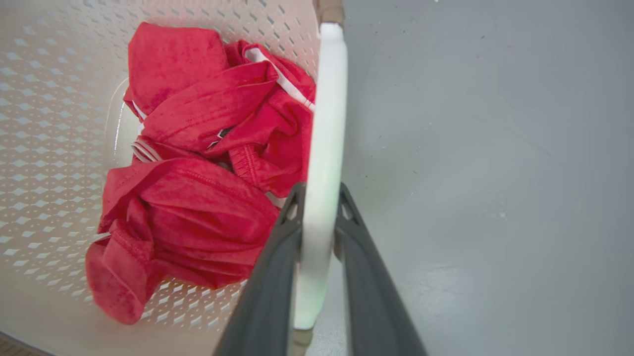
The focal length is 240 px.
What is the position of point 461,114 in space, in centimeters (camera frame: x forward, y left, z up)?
(24.1, -14.6, 5.9)

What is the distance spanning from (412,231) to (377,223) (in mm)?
37

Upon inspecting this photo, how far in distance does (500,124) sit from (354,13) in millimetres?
183

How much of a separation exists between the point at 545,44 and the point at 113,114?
465mm

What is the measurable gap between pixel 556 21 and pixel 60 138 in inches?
20.25

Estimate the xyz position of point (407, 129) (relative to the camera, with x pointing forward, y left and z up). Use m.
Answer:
(0.251, -0.095, 0.046)

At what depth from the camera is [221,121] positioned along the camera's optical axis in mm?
214

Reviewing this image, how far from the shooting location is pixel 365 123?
25.8 cm

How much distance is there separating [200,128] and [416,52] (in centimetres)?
22.0

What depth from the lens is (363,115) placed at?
0.845ft

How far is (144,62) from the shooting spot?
8.75 inches

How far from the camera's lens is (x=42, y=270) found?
196mm

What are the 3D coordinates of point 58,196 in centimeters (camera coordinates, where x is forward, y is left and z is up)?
(24.2, 26.5, -2.4)

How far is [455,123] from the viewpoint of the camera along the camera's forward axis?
0.242 meters

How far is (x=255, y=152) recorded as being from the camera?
22.9 cm

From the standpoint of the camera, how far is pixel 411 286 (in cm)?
25.9

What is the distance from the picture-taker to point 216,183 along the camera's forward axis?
20.7 cm

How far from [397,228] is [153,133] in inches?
10.01
